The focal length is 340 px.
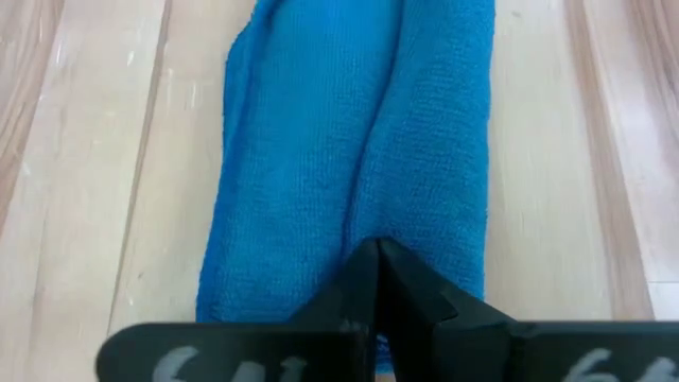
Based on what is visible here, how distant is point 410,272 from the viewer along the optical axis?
8.0cm

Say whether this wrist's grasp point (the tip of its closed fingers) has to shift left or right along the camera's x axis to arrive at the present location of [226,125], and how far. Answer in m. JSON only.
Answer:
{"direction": "left", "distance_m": 0.049}

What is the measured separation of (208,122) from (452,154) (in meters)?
0.087

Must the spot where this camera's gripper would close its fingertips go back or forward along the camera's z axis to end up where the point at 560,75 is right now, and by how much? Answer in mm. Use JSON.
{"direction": "forward", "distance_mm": 26}

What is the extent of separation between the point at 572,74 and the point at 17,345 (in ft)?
0.724

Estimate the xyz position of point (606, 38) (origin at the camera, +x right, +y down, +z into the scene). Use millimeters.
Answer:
(106, -63, 137)

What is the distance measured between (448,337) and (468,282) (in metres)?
0.053

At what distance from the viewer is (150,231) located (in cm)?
11.8

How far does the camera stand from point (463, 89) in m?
0.111

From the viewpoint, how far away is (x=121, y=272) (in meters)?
0.115

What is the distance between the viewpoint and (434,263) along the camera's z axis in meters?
0.101

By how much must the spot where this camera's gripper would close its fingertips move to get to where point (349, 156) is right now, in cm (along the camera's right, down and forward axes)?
(-0.8, -3.2, 0.3)

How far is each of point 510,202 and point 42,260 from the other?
0.165m

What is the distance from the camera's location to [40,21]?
0.136m

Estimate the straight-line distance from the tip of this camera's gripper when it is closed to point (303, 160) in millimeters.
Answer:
38

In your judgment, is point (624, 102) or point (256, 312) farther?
point (624, 102)

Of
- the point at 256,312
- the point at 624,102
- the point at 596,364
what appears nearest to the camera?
the point at 596,364

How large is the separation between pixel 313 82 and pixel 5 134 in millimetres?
116

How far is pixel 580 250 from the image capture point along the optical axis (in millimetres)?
121

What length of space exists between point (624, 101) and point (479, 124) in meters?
0.071

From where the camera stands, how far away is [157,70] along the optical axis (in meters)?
0.131

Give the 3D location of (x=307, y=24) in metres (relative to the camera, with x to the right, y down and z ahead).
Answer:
(-0.012, -0.059, 0.118)

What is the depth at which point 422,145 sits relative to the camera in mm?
107

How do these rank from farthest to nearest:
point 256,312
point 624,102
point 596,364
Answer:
1. point 624,102
2. point 256,312
3. point 596,364

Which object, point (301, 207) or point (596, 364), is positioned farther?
point (301, 207)

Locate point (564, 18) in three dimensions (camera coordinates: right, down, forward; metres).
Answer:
(0.093, -0.073, 0.141)
